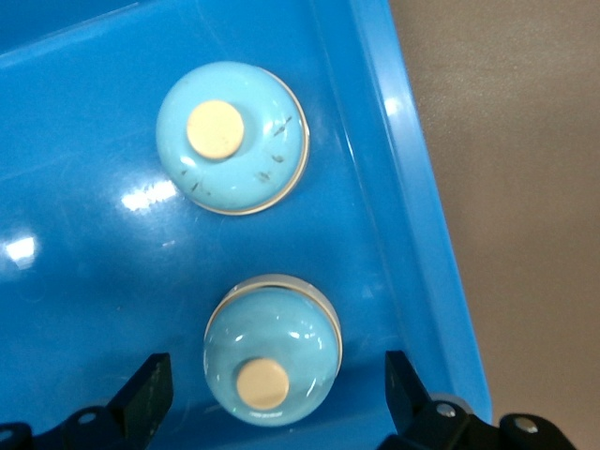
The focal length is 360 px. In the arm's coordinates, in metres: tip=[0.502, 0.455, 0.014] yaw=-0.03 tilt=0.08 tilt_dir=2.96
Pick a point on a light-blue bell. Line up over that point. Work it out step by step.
Light-blue bell: pixel (272, 352)
Where the gripper would land: (278, 358)
Offset right in the picture ≈ 0.001 m
Offset up in the picture ≈ 0.013 m
Picture right, in the arm's axes = (cos(yaw), sin(yaw)) = (cos(-0.03), sin(-0.03)) = (1.000, -0.030)
Picture up, in the arm's axes = (-sin(yaw), cos(yaw)) = (0.030, 1.000)
Move = offset right × picture right + offset up × picture up = 0.001 × (1.000, -0.030) + 0.013 × (0.030, 1.000) = (0.001, 0.013) m
Goal = tip + move = (0.502, 0.455) + (0.001, 0.013) = (0.503, 0.468) m
Length of the move = √(0.001² + 0.013²) = 0.013 m
Lined up before moving (within 0.02 m)? 0.013 < 0.02, so yes
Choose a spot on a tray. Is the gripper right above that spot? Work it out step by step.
Tray: pixel (95, 281)
Where the gripper would land: (278, 358)
Offset right in the picture ≈ -0.094 m
Offset up in the picture ≈ 0.031 m
Picture right, in the arm's axes = (cos(yaw), sin(yaw)) = (cos(-0.03), sin(-0.03)) = (1.000, -0.030)
Picture up, in the arm's axes = (-sin(yaw), cos(yaw)) = (0.030, 1.000)
Move = offset right × picture right + offset up × picture up = -0.094 × (1.000, -0.030) + 0.031 × (0.030, 1.000) = (-0.093, 0.034) m
Goal = tip + move = (0.502, 0.455) + (-0.093, 0.034) = (0.409, 0.489) m
Length of the move = √((-0.093)² + 0.034²) = 0.099 m
Lined up (within 0.02 m)? 0.099 ≥ 0.02, so no
